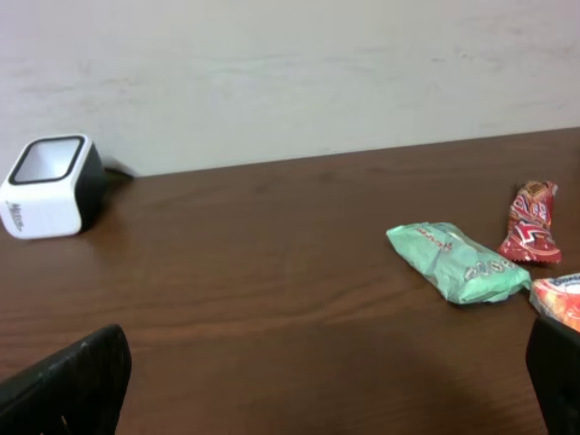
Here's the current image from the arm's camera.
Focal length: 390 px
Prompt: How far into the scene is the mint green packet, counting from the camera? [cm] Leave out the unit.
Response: 31.7

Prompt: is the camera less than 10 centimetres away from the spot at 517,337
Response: no

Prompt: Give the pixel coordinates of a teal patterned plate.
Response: no teal patterned plate in this image

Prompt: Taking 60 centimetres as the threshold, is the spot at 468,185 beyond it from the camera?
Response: no

